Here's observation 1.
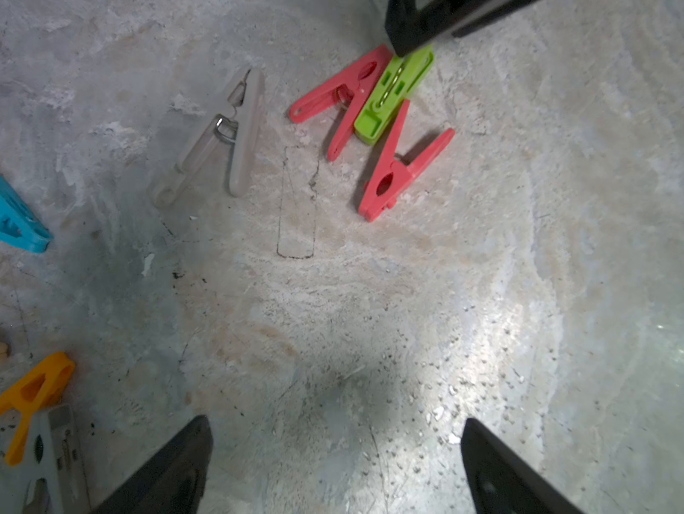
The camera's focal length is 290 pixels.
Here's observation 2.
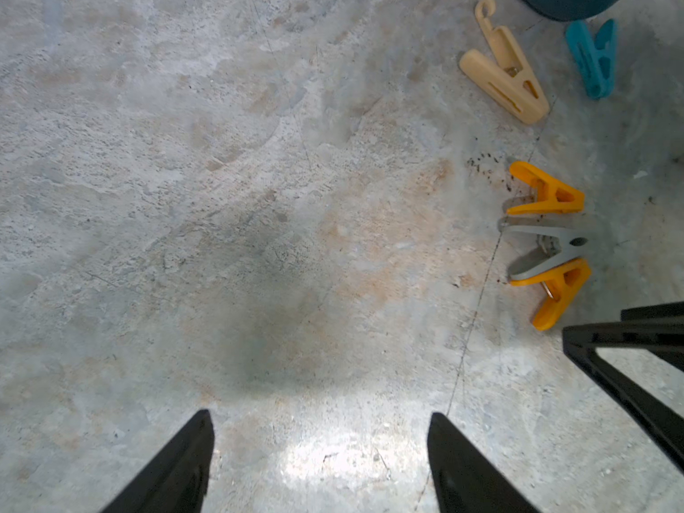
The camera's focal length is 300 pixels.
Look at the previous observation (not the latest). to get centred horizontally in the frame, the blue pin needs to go right.
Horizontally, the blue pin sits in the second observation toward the right.
